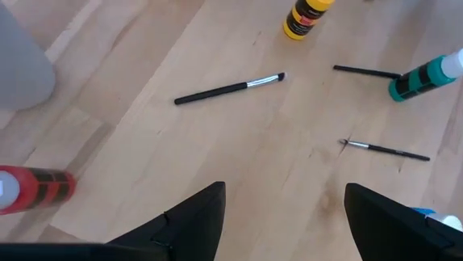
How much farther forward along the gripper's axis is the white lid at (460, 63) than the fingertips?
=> It's 19 centimetres.
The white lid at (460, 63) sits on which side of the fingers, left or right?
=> The white lid at (460, 63)? right.
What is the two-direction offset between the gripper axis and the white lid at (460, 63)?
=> It's 20 centimetres right and 5 centimetres up in the gripper's frame.
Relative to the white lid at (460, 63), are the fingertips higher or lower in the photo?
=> The fingertips are lower in the photo.
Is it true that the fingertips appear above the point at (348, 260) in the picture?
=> Yes.
